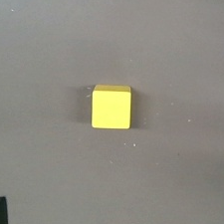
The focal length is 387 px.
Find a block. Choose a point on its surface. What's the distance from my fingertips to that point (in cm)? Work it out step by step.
Where the fingertips would meet: at (124, 209), depth: about 16.4 cm
Block: at (111, 107), depth: about 50.1 cm
Ahead = object depth - fingertip depth = 50.1 - 16.4 = 33.7 cm
Right of the fingertips: about -4.0 cm
Down from the fingertips: about -1.1 cm
Distance = sqrt(ahead^2 + right^2 + down^2) = sqrt(33.7^2 + (-4.0)^2 + (-1.1)^2) = 34.0 cm
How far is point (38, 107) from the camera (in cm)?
54.9
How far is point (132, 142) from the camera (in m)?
0.561
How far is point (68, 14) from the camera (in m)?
0.534
